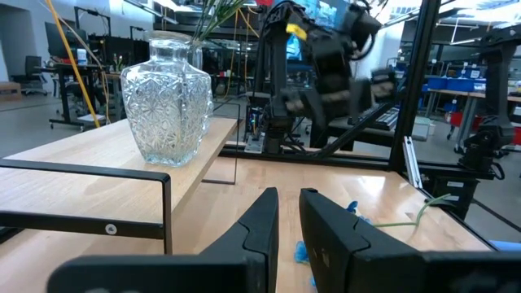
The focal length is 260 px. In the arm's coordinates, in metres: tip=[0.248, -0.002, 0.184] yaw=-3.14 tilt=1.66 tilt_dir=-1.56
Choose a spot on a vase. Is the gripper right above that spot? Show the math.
Vase: at (167, 86)
Spot straight below the gripper: below the image
Error right in the image ≈ -0.103 m
Error up in the image ≈ 0.151 m
Image right, in the arm's axes = (cos(yaw), sin(yaw)) = (cos(-3.14), sin(-3.14)) = (-1.000, -0.002)
Image up, in the arm's axes = (-sin(yaw), cos(yaw)) = (0.002, -1.000)
Move = error right × image right + error up × image up = -0.103 × (-1.000, -0.002) + 0.151 × (0.002, -1.000) = (0.103, -0.151) m
Goal = tip + move = (0.248, -0.002) + (0.103, -0.151) = (0.351, -0.153) m
Distance to move = √(0.103² + (-0.151)²) = 0.183 m
Lined up (within 0.02 m)? 0.183 ≥ 0.02, so no
